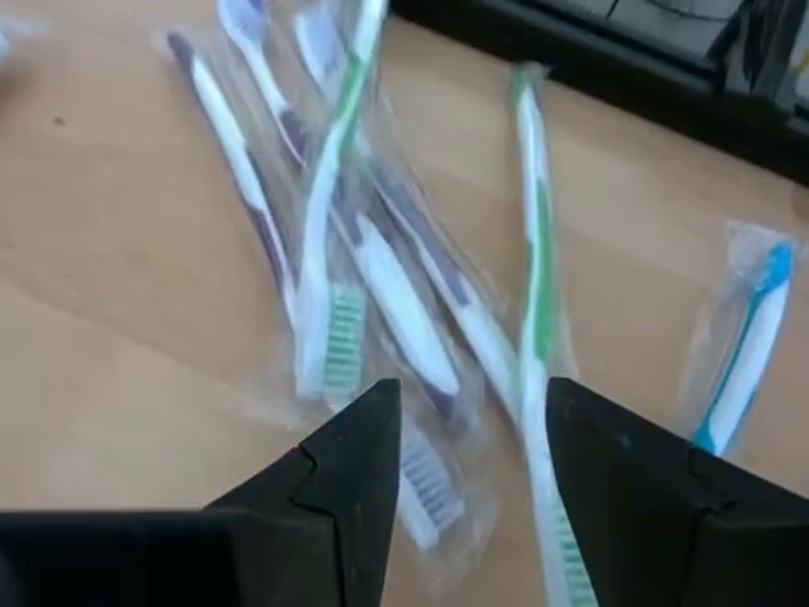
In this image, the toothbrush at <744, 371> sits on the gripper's right.
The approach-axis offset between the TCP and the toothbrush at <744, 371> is 4.6 cm.
